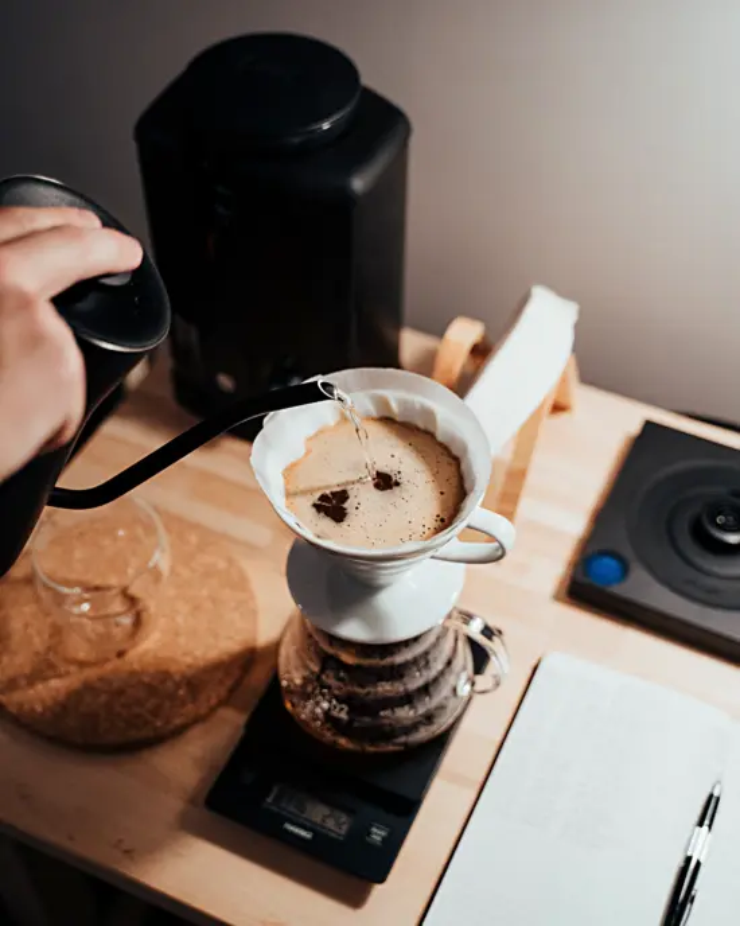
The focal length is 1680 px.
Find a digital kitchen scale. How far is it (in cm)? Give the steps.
Position in the image: (324, 789)
Endpoints: (222, 770), (419, 808)
Apparent size = sqrt((419 - 222)**2 + (808 - 770)**2) = 201 px
Physical size ~ 11.0 cm
Depth = focal length * physical size / apparent size = 1680 * 11.0 / 201 = 91.9 cm
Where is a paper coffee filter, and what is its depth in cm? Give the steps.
Position in the image: (373, 404)
Endpoints: (252, 450), (478, 425)
Apparent size = sqrt((478 - 252)**2 + (450 - 425)**2) = 227 px
Physical size ~ 11.7 cm
Depth = focal length * physical size / apparent size = 1680 * 11.7 / 227 = 86.6 cm
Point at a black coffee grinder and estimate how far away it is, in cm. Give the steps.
Position in the image: (273, 216)
Endpoints: (253, 434), (273, 34)
Apparent size = sqrt((273 - 253)**2 + (434 - 34)**2) = 400 px
Physical size ~ 23.6 cm
Depth = focal length * physical size / apparent size = 1680 * 23.6 / 400 = 99.1 cm
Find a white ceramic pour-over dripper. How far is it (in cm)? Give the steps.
Position in the image: (402, 568)
Endpoints: (381, 369), (384, 641)
Apparent size = sqrt((384 - 381)**2 + (641 - 369)**2) = 272 px
Physical size ~ 14.1 cm
Depth = focal length * physical size / apparent size = 1680 * 14.1 / 272 = 87.1 cm
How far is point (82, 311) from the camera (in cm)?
72.4
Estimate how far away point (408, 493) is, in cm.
85.9
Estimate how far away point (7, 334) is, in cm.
69.9
